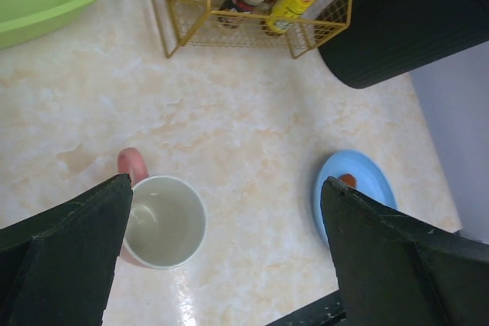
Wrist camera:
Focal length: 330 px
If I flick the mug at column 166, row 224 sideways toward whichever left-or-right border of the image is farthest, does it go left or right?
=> right
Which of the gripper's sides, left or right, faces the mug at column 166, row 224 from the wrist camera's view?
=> left
